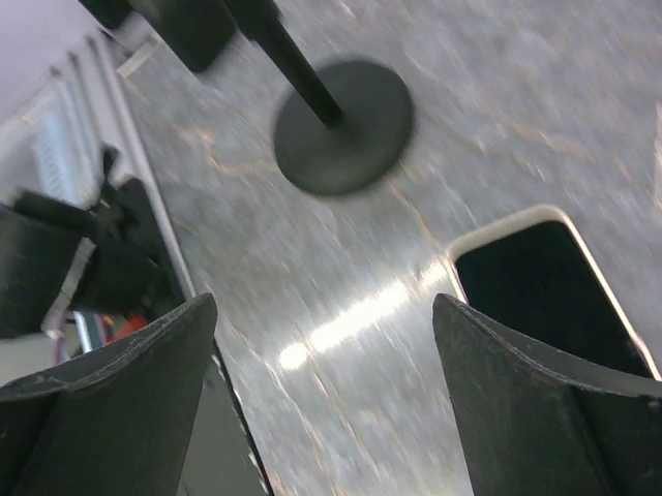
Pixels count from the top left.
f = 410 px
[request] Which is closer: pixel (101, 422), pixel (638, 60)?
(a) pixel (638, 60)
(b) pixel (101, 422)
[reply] b
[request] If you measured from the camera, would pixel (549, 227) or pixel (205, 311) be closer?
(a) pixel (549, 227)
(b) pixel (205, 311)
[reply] b
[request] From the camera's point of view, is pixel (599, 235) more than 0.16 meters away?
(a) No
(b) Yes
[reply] b
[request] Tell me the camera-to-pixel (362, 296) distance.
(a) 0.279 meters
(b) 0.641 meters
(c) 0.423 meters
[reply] a
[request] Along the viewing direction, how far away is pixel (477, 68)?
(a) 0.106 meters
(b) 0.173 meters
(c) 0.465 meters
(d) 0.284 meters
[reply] d
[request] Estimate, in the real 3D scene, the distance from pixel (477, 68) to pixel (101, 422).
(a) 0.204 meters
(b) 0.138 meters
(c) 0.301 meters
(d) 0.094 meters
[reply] c
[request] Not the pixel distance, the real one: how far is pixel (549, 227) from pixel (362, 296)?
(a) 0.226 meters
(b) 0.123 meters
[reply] b
